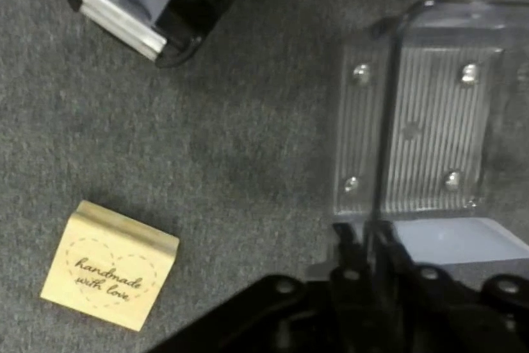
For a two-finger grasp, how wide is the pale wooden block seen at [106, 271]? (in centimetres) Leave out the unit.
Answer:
5.5
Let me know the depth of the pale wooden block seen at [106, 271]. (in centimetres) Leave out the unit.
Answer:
24.0
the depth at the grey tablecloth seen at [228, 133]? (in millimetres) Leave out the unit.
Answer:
231
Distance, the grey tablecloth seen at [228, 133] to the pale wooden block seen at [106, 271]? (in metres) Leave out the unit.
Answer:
0.094
